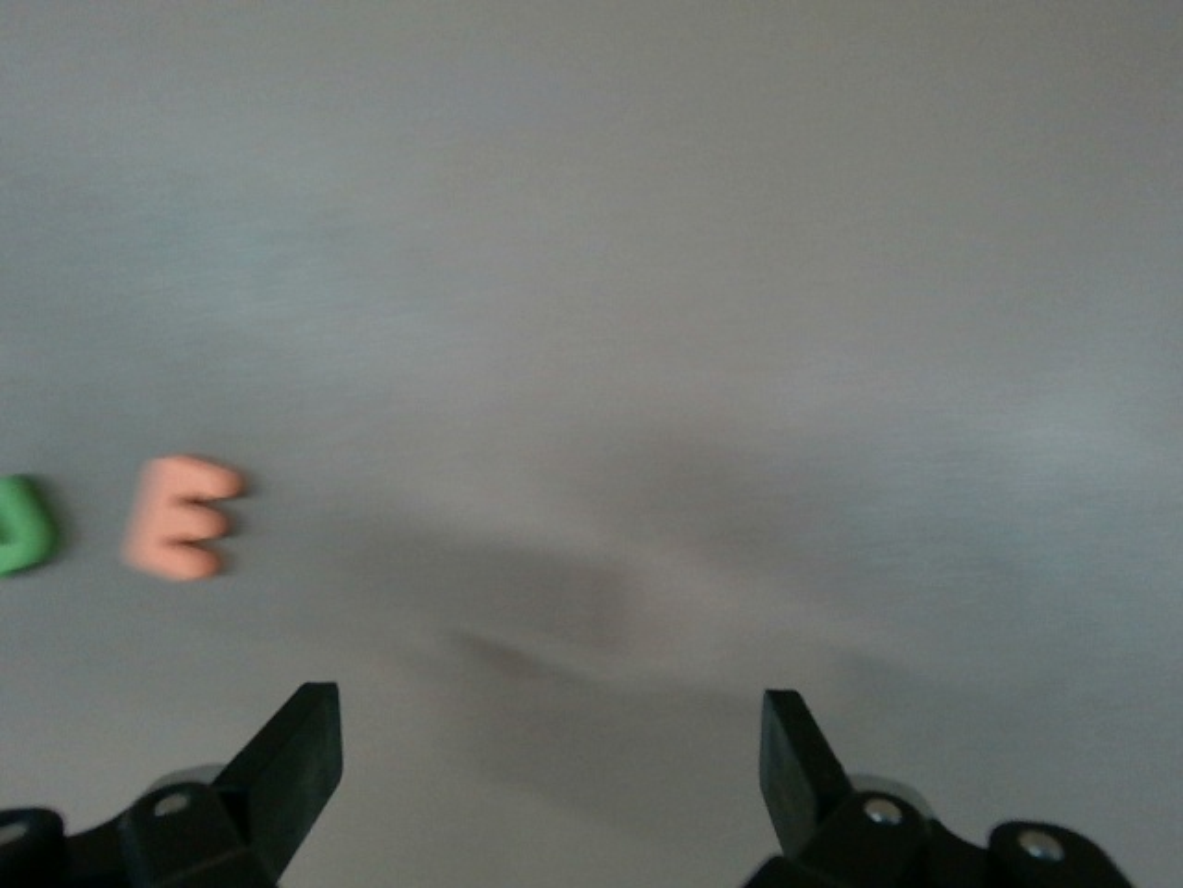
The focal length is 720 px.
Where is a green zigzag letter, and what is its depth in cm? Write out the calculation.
Position in the image: (26, 526)
Opposite edges: (28, 480), (28, 567)
Size in pixels = 567 − 480 = 87 px
Actual size ≈ 2.4 cm
Distance = focal length × actual size / size in pixels = 720 × 2.4 / 87 = 19.9 cm
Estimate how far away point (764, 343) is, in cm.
19.7
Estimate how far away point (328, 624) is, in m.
0.203
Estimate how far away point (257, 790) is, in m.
0.115
